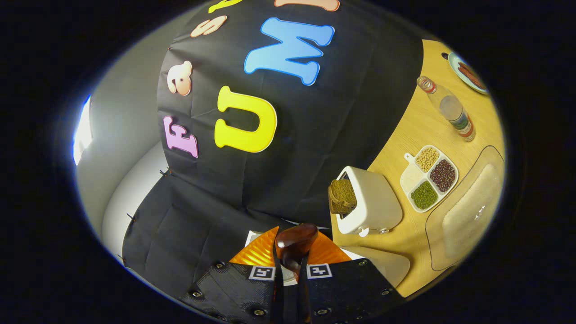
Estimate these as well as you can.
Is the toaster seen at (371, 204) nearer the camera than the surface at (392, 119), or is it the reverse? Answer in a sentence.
The toaster seen at (371, 204) is nearer the lens.
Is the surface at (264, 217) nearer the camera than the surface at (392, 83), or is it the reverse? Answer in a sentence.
The surface at (392, 83) is nearer the lens.
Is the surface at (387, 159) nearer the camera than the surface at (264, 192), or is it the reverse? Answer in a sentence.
The surface at (387, 159) is nearer the lens.
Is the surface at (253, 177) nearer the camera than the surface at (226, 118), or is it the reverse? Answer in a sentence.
The surface at (226, 118) is nearer the lens.
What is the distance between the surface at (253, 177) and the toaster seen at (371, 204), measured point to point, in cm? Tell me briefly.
Around 59.5 centimetres, point to point.
